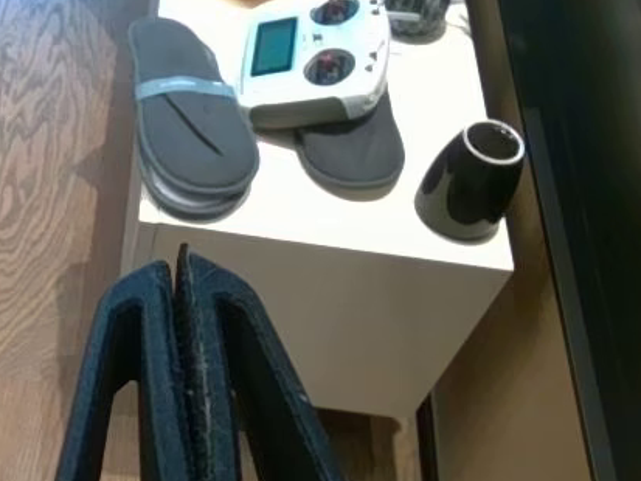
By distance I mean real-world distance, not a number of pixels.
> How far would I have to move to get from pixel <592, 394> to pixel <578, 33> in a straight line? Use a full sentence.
The direct distance between pixel <592, 394> and pixel <578, 33> works out to 40.7 centimetres.
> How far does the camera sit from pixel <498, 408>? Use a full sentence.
The distance from the camera to pixel <498, 408> is 117.0 centimetres.
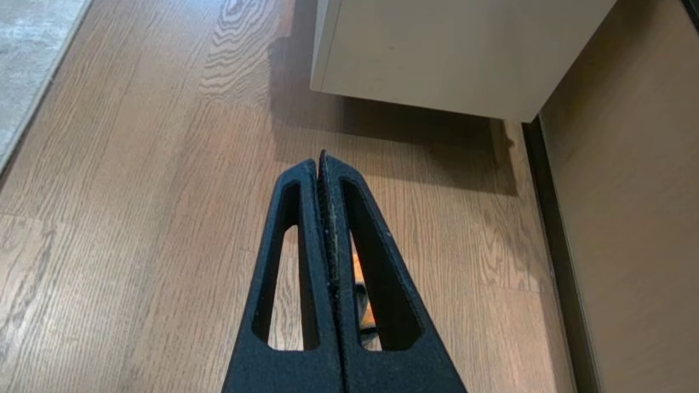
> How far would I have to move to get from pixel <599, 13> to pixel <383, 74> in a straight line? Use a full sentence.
The direct distance between pixel <599, 13> and pixel <383, 74> works out to 30.9 centimetres.
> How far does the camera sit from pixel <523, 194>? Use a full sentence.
The distance from the camera to pixel <523, 194> is 103.4 centimetres.
